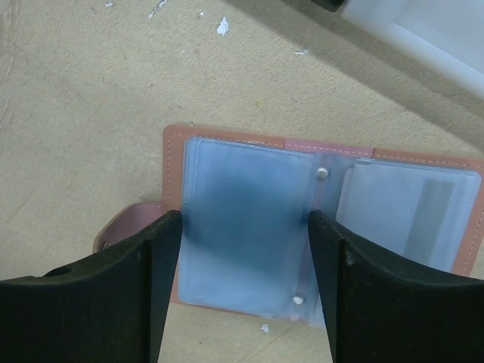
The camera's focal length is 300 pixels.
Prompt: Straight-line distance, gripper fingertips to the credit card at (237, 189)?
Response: 1.4 cm

